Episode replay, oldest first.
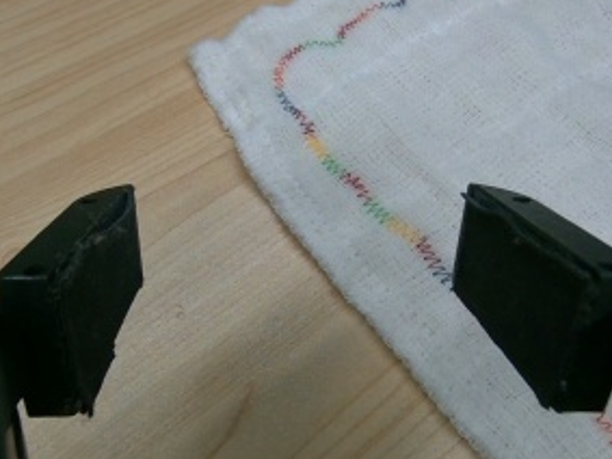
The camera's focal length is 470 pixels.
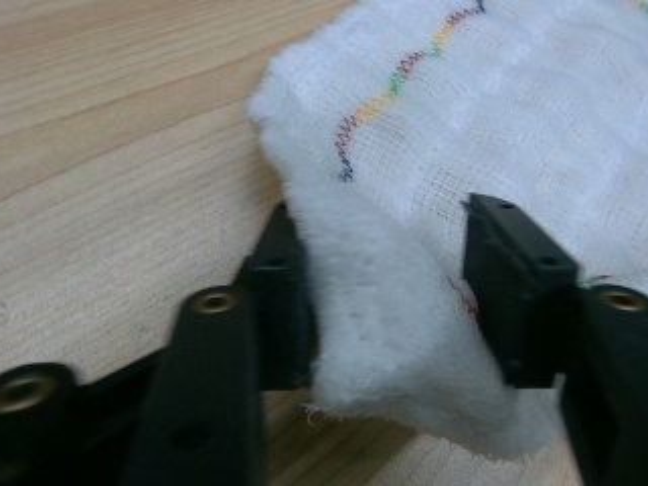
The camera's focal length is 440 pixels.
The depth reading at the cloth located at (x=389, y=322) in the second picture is 3.4 inches.
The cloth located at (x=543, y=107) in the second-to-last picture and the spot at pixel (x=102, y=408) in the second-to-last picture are 7.1 inches apart.
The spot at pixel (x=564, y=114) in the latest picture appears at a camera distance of 5.2 inches.
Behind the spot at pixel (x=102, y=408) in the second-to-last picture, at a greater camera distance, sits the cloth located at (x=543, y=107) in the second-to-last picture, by 2.3 inches.
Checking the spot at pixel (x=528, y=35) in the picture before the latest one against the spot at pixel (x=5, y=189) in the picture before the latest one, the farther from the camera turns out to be the spot at pixel (x=528, y=35) in the picture before the latest one.
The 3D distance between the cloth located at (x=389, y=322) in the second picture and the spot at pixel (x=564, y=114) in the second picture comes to 3.8 inches.
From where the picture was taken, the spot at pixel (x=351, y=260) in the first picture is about 5.8 inches away.
